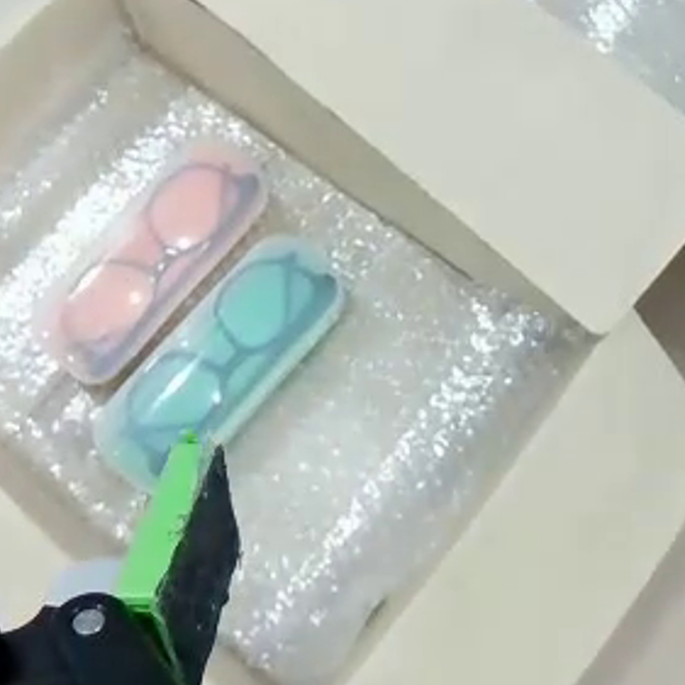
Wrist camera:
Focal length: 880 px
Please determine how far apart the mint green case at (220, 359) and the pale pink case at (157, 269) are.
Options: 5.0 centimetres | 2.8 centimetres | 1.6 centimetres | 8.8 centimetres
8.8 centimetres
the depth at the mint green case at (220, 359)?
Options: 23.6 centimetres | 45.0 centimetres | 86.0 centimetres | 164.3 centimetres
45.0 centimetres
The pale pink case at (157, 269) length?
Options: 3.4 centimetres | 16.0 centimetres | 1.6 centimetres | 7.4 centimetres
16.0 centimetres
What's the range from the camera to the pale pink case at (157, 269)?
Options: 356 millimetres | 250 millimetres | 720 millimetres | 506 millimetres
506 millimetres
